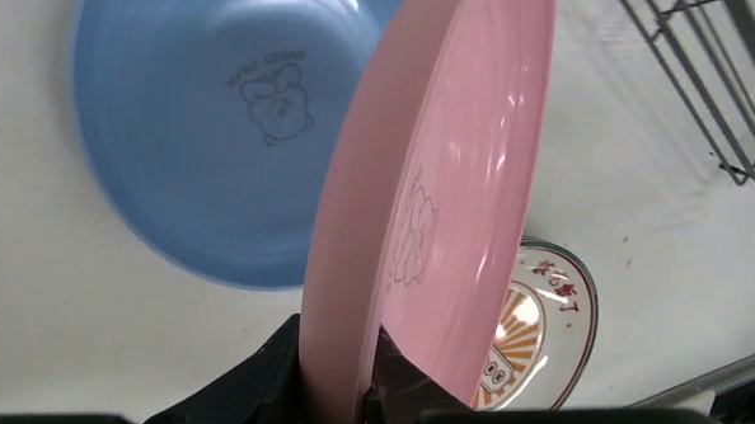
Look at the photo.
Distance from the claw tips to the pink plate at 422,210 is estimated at six centimetres.
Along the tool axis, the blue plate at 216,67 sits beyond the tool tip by fifteen centimetres.
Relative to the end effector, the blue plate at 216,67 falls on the left.
